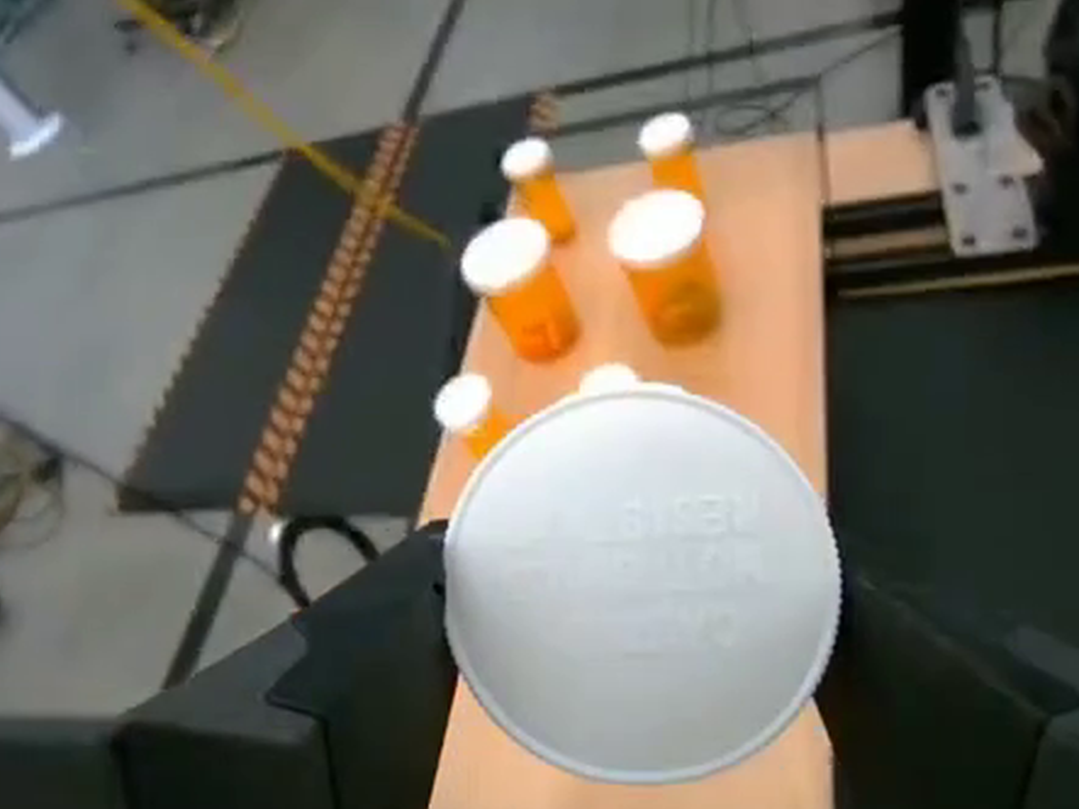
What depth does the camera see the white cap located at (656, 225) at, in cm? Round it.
37
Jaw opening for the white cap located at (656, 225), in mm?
44
